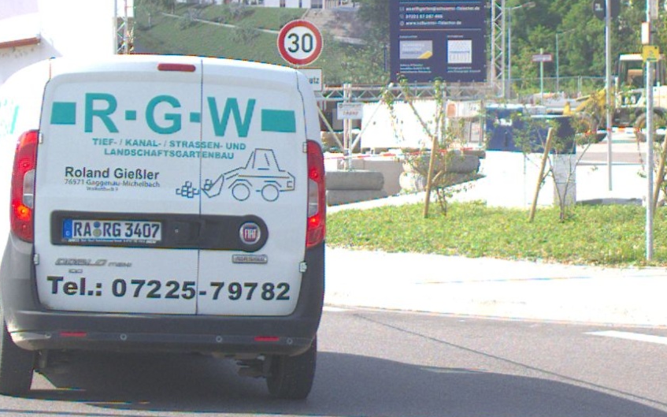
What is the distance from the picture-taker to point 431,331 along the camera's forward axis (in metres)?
20.8

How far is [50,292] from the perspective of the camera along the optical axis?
13.7 m

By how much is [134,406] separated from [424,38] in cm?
3137

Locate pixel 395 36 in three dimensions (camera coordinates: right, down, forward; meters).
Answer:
(1.04, -2.85, 45.23)

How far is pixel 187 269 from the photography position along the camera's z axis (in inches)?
544

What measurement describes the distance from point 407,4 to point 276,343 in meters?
31.8

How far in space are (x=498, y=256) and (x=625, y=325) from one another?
5.32 m

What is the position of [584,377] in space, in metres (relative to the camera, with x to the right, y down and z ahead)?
(1.59, 1.06, 17.25)

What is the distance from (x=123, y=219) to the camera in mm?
13718

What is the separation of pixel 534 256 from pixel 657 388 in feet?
32.3

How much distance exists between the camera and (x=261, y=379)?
1403 cm

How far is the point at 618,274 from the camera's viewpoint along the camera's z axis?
24.6 metres

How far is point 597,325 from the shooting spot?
832 inches

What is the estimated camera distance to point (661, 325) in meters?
20.9

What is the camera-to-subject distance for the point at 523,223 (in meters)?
31.0

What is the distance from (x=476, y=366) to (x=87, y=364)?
4071mm

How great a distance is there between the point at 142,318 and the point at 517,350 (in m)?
5.72

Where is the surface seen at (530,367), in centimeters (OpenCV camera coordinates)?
(129, 103, 1777)
